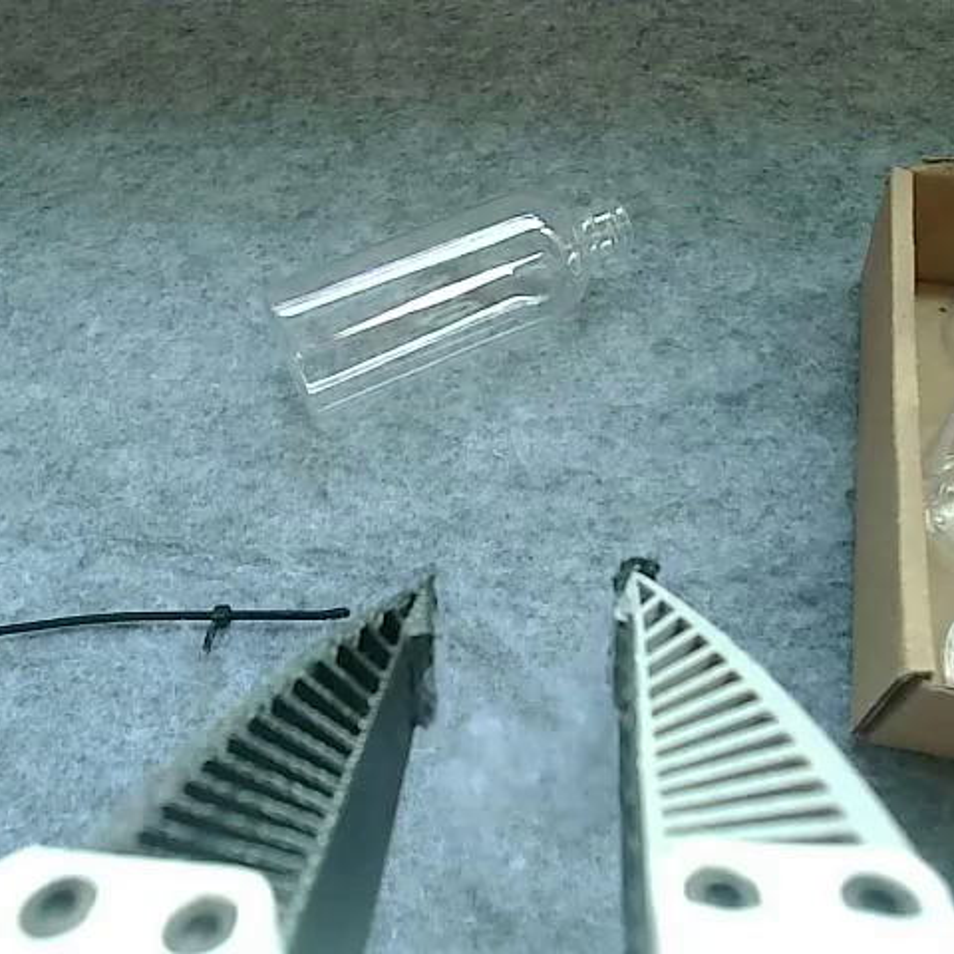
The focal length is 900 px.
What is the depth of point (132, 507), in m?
0.259
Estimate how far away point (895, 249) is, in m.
0.234
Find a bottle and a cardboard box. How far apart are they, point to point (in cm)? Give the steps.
Bottle: pixel (370, 318), depth ≈ 29.0 cm
Cardboard box: pixel (941, 203), depth ≈ 25.2 cm
Gap across the image ≈ 16.5 cm
Depth gap = 29.0 − 25.2 = 3.8 cm
Distance = √(gap across the image² + depth gap²) = √(16.5² + 3.8²) = 16.9 cm
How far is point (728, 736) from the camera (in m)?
0.097
